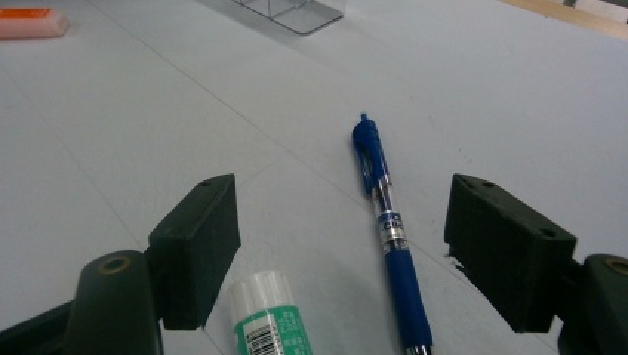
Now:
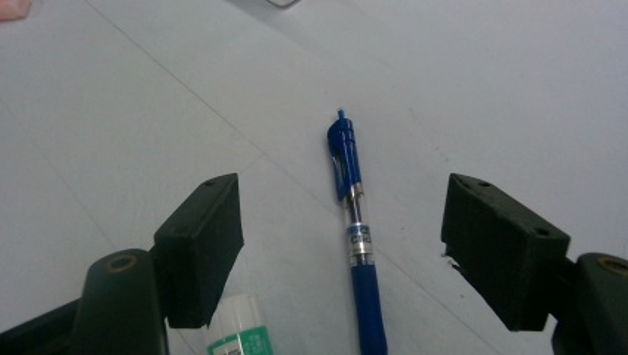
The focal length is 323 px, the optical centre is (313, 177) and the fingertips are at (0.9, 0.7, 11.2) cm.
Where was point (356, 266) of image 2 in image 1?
[389, 253]
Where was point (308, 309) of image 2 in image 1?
[340, 299]
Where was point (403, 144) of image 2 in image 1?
[426, 145]
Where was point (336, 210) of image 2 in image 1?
[364, 203]
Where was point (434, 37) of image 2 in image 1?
[445, 59]
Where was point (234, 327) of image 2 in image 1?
[264, 303]
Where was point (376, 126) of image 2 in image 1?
[398, 130]
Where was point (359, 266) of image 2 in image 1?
[393, 252]
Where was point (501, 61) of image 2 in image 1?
[509, 79]
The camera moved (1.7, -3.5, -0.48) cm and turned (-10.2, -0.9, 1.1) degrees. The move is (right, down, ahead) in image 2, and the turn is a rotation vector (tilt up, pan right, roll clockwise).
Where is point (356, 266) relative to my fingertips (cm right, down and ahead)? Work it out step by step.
Same point in image 1: (389, 253)
Lens distortion: small
Corrected for the turn = (389, 253) rotated by (10.2, 0.9, -1.1) degrees = (393, 193)
Shift in y = 193 - 266 = -73 px
Pixels from centre = 193 - 177 = 16 px
Depth = (focal length * move down - pixels from centre * move ahead) / shift = (323 * (-3.5) - 16 * (-0.48)) / (-73) = (-1130.5 - (-7.68)) / (-73) = -1122.82 / (-73) = 15.4 cm
Right of the camera = (x - centre x) * depth / focal length = (356 - 313) * 15.4 / 323 = 2.1 cm
Down from the camera = (y - centre y) * depth / focal length = (266 - 177) * 15.4 / 323 = 4.2 cm
Offset = (right, down, depth) - fingertips = (2.1, 4.2, 15.4) - (0.9, 0.7, 11.2) = (1.2, 3.5, 4.2) cm
Would the fingertips close on that exact spot? no
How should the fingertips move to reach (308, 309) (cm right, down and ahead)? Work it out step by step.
Same point in image 1: (340, 299)
Lens distortion: small
Corrected for the turn = (340, 299) rotated by (10.2, 0.9, -1.1) degrees = (345, 236)
Shift in y = 236 - 309 = -73 px
Pixels from centre = 236 - 177 = 59 px
Depth = (focal length * move down - pixels from centre * move ahead) / shift = (323 * (-3.5) - 59 * (-0.48)) / (-73) = (-1130.5 - (-28.32)) / (-73) = -1102.18 / (-73) = 15.1 cm
Right of the camera = (x - centre x) * depth / focal length = (308 - 313) * 15.1 / 323 = -0.2 cm
Down from the camera = (y - centre y) * depth / focal length = (309 - 177) * 15.1 / 323 = 6.2 cm
Offset = (right, down, depth) - fingertips = (-0.2, 6.2, 15.1) - (0.9, 0.7, 11.2) = (-1.1, 5.5, 3.9) cm
Would the fingertips close on that exact spot? no
